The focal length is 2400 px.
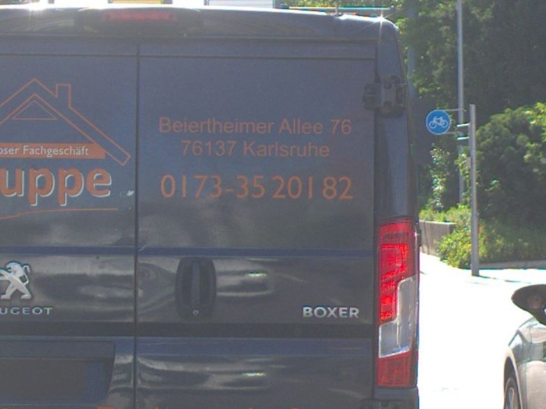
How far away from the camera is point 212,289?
26.9 feet

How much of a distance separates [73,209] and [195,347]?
63cm

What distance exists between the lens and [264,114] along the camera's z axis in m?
8.27

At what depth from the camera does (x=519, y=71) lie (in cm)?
5962

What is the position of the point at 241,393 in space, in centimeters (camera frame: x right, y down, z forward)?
(-11, 65, 824)

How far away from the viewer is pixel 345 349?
8.22m

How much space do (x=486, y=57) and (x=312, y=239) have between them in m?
54.0

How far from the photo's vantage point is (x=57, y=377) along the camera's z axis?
8233 mm

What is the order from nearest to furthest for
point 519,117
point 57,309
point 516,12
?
point 57,309 → point 519,117 → point 516,12

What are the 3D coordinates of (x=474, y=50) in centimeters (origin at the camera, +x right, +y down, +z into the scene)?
(520, -397, 6213)

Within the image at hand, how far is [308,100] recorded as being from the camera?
8.28m

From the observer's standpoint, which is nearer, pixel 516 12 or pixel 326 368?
pixel 326 368

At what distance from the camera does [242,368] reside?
27.0ft

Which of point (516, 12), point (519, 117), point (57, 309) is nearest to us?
point (57, 309)

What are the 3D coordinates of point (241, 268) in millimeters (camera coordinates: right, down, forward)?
(-109, 218, 8224)

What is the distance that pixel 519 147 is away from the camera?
5462 cm

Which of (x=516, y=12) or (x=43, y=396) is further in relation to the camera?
(x=516, y=12)

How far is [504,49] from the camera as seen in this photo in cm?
5998

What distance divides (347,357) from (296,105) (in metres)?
0.88

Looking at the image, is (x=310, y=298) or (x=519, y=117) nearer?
(x=310, y=298)

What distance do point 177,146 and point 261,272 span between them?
52 cm

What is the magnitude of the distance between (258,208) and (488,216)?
47.6m

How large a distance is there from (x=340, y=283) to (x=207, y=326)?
18.9 inches
